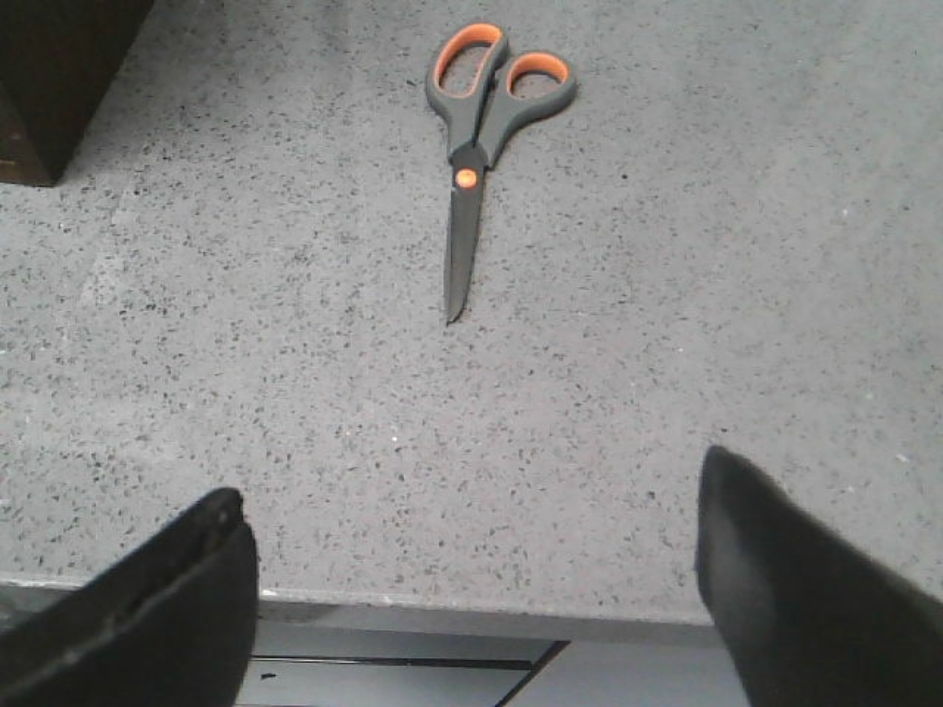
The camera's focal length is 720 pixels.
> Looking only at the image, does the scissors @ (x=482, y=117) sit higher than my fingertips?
Yes.
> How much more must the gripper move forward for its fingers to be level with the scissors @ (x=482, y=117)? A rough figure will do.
Still 30 centimeters.
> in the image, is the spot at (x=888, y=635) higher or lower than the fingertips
The spot at (x=888, y=635) is lower in the image.
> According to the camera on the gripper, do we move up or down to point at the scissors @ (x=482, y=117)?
Up.
